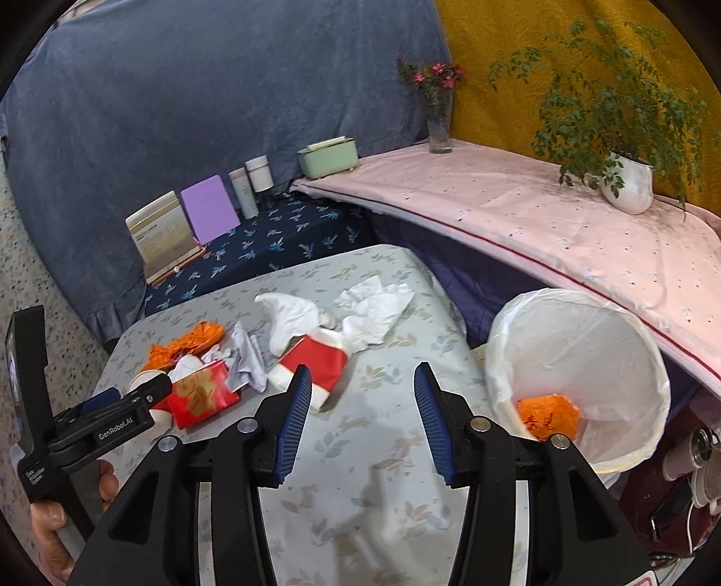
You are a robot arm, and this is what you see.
Input: Determine whether the spot at <289, 313> is positioned farther from the camera than the spot at <306, 202>. Return a boolean.
Output: False
Input: For the spot at <275, 147> and the spot at <284, 327>, which is farther from the camera?
Output: The spot at <275, 147>.
Input: For this image, is the spot at <330, 180> less than 1500 mm away from the camera? Return a boolean.
Output: True
Input: Estimate how far from the lens the spot at <311, 101> is.
Output: About 824 mm.
Input: How far off is the spot at <198, 218> from whoever took this picture?
Output: About 819 mm.
Input: Please determine how far apart the spot at <284, 327> and the spot at <306, 202> are.
Output: About 723 mm.
